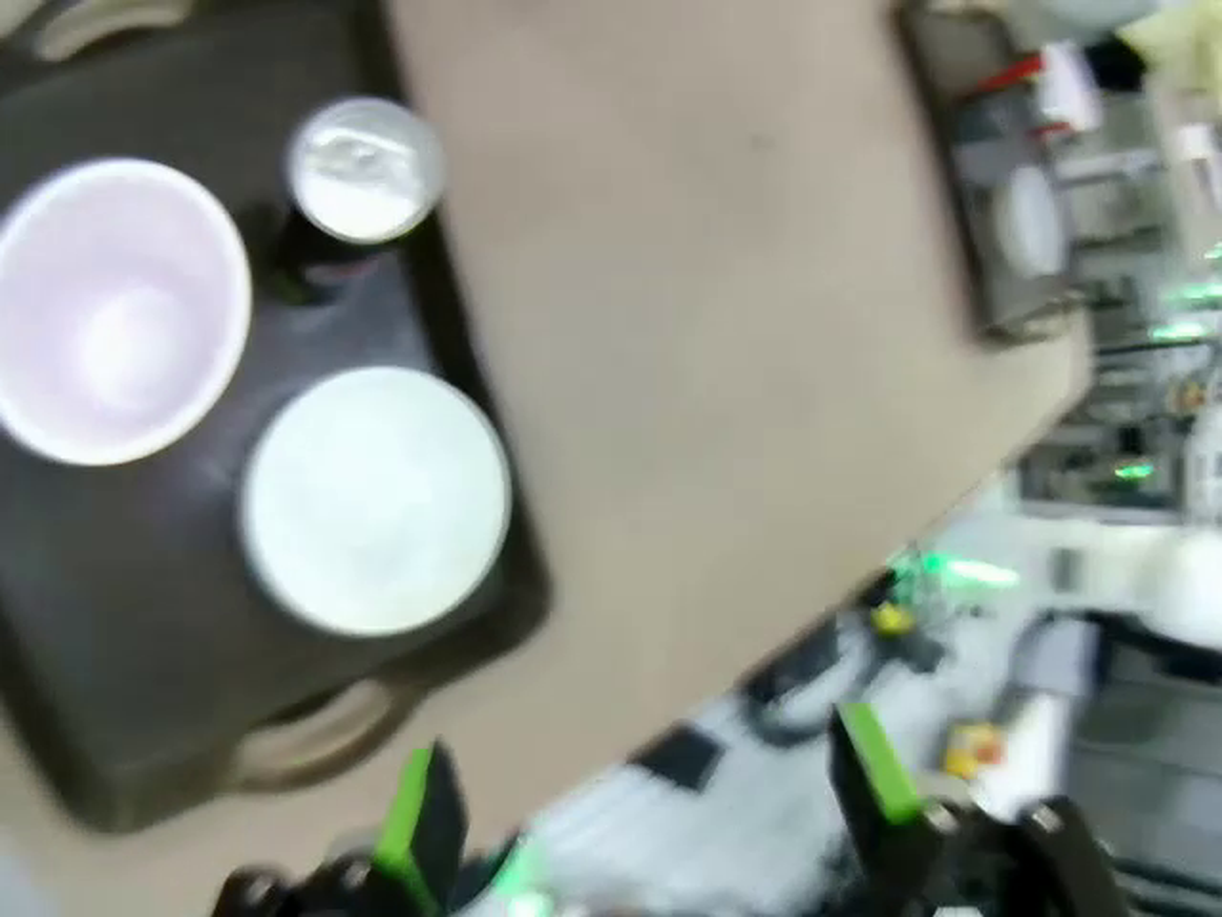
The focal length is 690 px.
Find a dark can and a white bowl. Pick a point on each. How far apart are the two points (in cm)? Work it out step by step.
Dark can: pixel (363, 161), depth ≈ 22.5 cm
White bowl: pixel (375, 488), depth ≈ 31.8 cm
Difference across the image ≈ 12.2 cm
Depth difference = 31.8 − 22.5 = 9.3 cm
Distance = √(difference across the image² + depth difference²) = √(12.2² + 9.3²) = 15.3 cm
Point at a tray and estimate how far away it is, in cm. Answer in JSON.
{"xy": [163, 688], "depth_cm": 28.1}
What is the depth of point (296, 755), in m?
0.33
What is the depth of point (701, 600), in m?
0.46
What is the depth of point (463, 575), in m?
0.34
